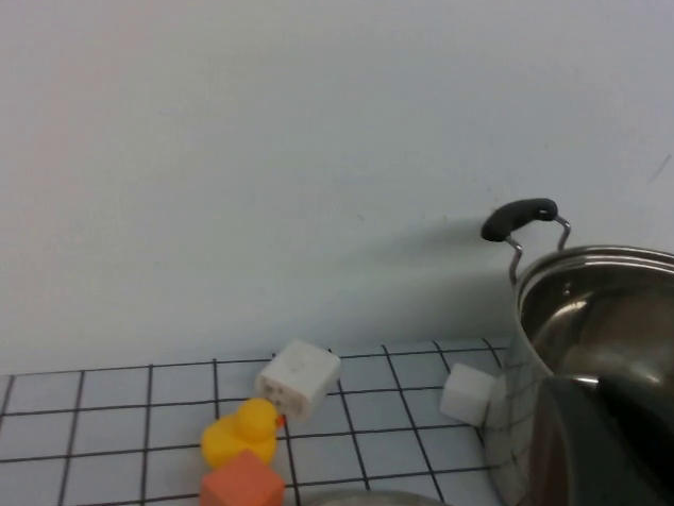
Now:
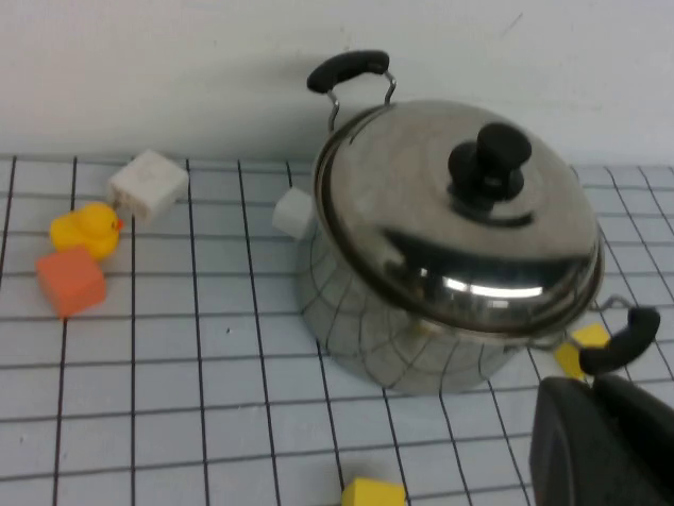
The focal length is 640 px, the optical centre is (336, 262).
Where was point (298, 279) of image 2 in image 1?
[492, 472]
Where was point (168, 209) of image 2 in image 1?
[321, 403]
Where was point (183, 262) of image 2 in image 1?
[349, 464]
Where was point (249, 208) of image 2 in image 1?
[408, 394]
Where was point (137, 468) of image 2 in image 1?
out of view
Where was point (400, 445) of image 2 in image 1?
out of view
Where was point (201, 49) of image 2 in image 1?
[349, 224]
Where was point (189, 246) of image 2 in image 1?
[352, 444]
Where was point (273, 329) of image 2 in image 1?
out of view
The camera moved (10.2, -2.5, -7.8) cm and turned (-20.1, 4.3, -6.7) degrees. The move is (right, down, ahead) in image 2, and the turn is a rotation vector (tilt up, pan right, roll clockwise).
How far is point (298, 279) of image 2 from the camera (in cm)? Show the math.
In image 1: (492, 472)
Lens distortion: small
Corrected for the turn = (492, 472) rotated by (20.1, -4.3, 6.7) degrees = (424, 252)
Shift in x = 424 - 298 = 126 px
Pixels from centre = 424 - 336 = 88 px
Depth = (focal length · move right - pixels from centre · move ahead) / shift = (640 · 10.2 - 88 · (-7.8)) / 126 = (6528 - (-686.4)) / 126 = 7214.4 / 126 = 57.3 cm
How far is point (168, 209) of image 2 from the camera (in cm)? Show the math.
In image 1: (321, 403)
Lens distortion: small
Corrected for the turn = (321, 403) rotated by (20.1, -4.3, 6.7) degrees = (270, 171)
Shift in x = 270 - 168 = 102 px
Pixels from centre = 270 - 336 = -66 px
Depth = (focal length · move right - pixels from centre · move ahead) / shift = (640 · 10.2 - (-66) · (-7.8)) / 102 = (6528 - 514.8) / 102 = 6013.2 / 102 = 59.0 cm
